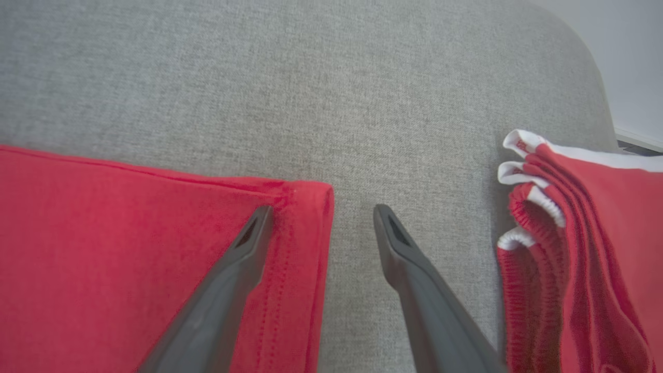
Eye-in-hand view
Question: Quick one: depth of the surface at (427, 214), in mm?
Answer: 127

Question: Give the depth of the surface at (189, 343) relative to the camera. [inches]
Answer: 2.2

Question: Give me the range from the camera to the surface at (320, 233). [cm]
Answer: 11.1

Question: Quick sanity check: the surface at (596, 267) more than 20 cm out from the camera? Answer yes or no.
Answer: No

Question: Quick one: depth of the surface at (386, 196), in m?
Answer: 0.124

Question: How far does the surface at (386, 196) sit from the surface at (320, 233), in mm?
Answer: 38

